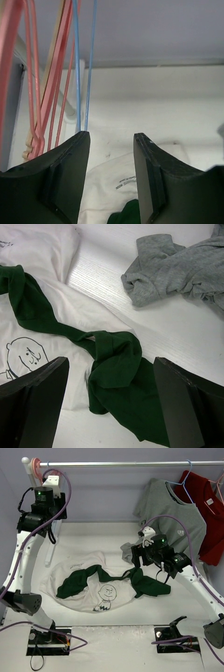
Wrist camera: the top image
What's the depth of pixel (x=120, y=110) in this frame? 57.0 cm
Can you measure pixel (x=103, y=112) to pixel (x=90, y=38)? 22.2 cm
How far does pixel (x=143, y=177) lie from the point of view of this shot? 10.3 cm
